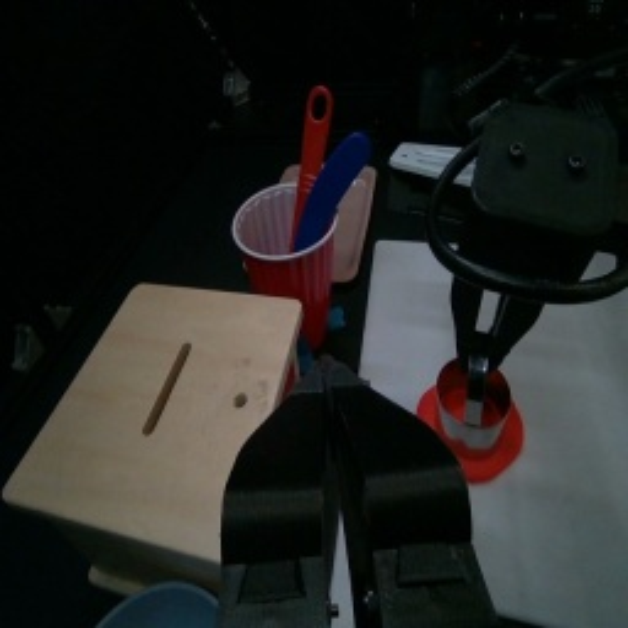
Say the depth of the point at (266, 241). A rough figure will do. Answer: 0.41 m
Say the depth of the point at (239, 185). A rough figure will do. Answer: 0.65 m
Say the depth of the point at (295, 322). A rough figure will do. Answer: 0.28 m
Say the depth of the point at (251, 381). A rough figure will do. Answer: 0.26 m
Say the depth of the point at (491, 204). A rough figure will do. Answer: 0.18 m
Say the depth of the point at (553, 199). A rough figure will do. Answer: 0.18 m
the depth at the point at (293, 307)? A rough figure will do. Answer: 0.29 m
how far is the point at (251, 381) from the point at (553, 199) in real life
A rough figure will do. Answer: 0.19 m
